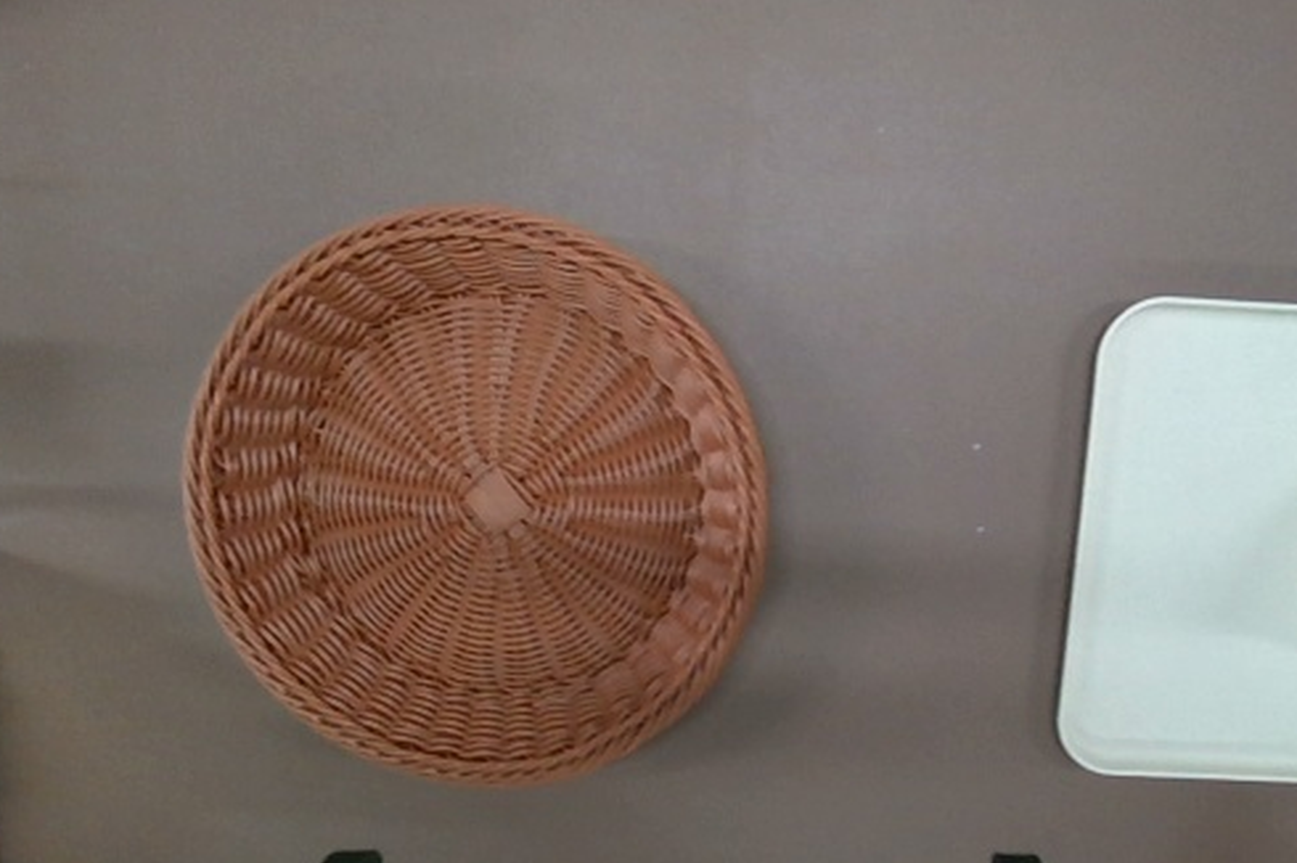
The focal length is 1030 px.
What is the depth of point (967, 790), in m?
0.594
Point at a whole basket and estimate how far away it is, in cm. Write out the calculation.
Position in the image: (475, 480)
Edges: (186, 495), (763, 495)
Size in pixels = 763 - 186 = 577 px
Actual size: about 29.0 cm
Depth = focal length * actual size / size in pixels = 1030 * 29.0 / 577 = 51.8 cm
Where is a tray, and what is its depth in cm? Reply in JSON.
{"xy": [1237, 408], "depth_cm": 54.8}
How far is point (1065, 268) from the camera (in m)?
0.538
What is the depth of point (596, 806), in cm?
59.9
